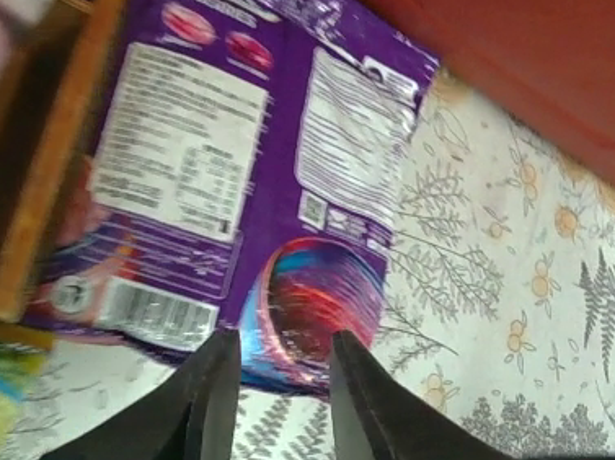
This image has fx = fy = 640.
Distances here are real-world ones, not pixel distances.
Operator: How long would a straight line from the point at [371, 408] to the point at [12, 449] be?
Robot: about 15.1 centimetres
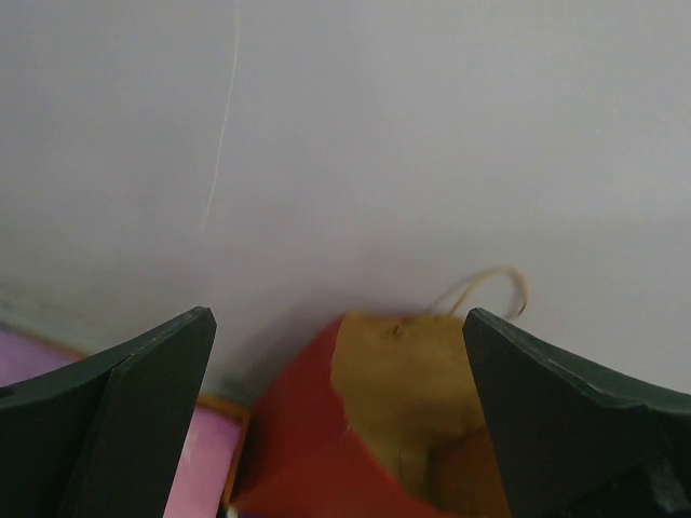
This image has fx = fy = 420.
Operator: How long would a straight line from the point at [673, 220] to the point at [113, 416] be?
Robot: about 45.0 centimetres
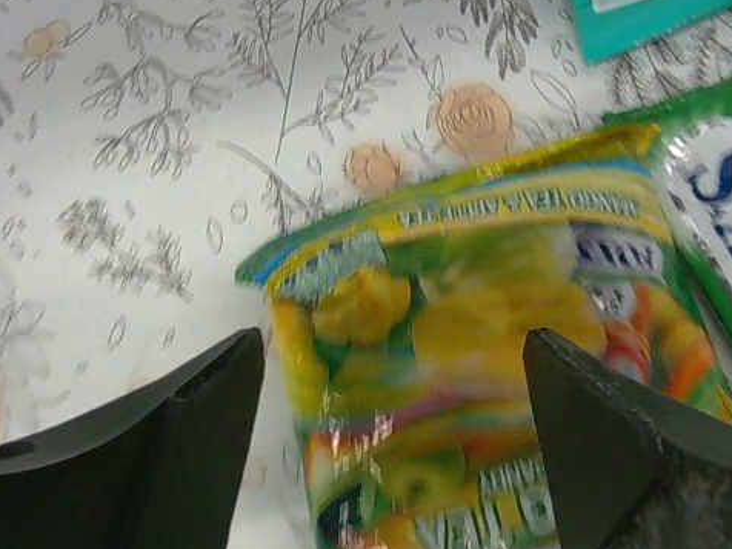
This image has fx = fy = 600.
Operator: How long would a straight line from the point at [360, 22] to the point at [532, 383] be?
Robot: about 14.6 centimetres
